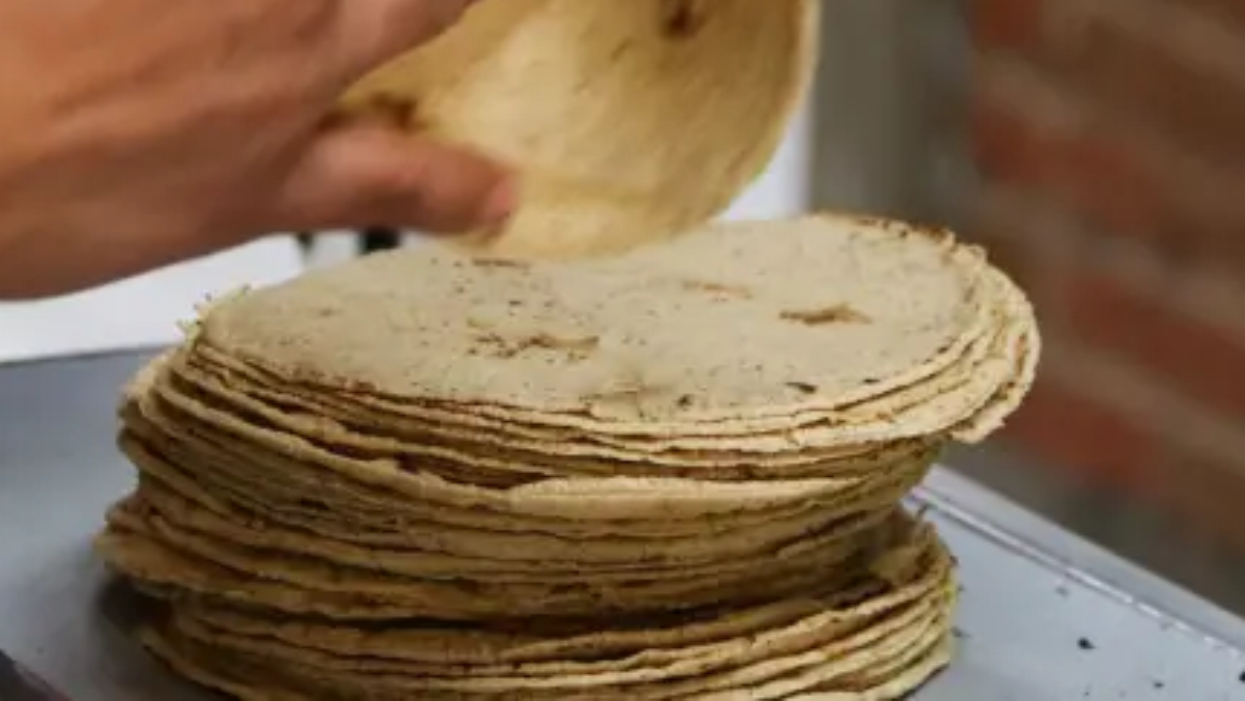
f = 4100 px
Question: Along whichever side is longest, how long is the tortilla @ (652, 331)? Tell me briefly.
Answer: Roughly 14.5 centimeters.

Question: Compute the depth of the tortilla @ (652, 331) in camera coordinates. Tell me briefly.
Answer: I'd say 71.1 centimeters.

